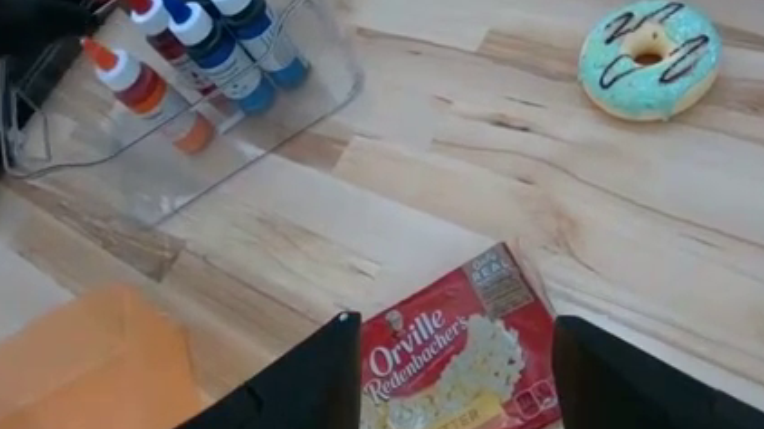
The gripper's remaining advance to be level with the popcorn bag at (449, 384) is 18.9 cm.
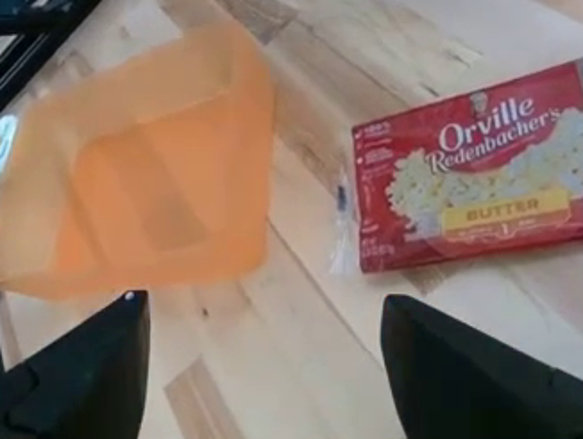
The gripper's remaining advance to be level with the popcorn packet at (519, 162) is 21.3 cm.
